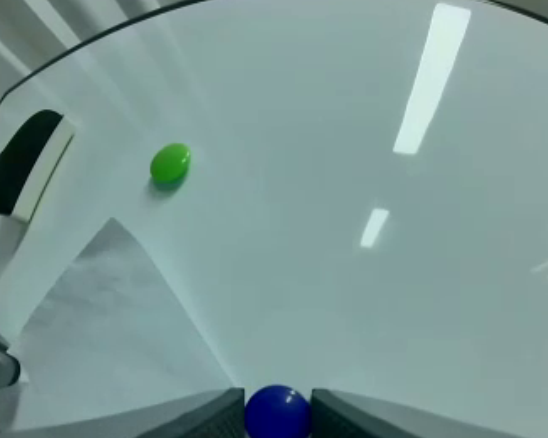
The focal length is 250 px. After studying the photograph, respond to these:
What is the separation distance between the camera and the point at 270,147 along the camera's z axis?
0.156m

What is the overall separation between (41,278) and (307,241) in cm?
20.6

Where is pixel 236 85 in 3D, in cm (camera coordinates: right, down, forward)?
(-2.8, -10.5, 19.1)

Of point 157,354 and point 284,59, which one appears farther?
point 284,59

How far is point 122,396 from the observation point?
0.358 feet

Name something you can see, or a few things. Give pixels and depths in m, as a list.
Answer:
- blue magnet (277, 416): 0.088 m

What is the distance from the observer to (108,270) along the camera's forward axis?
0.143 metres

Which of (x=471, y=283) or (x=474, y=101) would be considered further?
(x=474, y=101)

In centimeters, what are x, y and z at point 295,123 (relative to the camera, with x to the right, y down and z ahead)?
(1.4, -6.1, 16.1)

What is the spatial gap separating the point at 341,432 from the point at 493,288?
9.7 centimetres

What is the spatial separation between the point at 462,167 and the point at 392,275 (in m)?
0.079

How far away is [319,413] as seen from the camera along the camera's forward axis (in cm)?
8.5

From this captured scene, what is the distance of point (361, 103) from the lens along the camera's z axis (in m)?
0.159

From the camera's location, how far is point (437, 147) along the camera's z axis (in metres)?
0.135

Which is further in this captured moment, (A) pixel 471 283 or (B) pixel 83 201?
(B) pixel 83 201

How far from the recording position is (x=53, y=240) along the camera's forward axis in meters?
0.169

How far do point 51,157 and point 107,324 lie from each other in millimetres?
183

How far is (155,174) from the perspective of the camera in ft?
0.513
